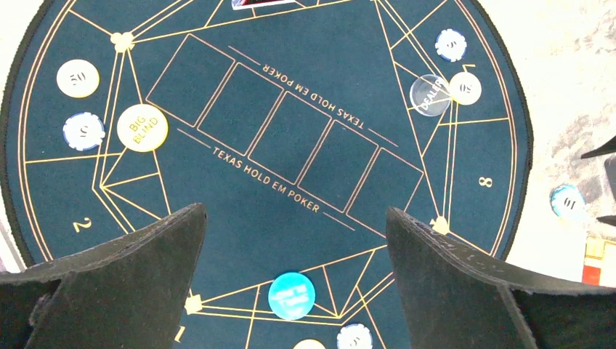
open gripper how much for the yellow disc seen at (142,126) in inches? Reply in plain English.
Looks like 2.0 in.

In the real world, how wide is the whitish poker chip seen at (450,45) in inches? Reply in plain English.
The whitish poker chip seen at (450,45): about 1.6 in.

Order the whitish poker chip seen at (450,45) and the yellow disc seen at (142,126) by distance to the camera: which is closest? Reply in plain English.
The yellow disc is nearer.

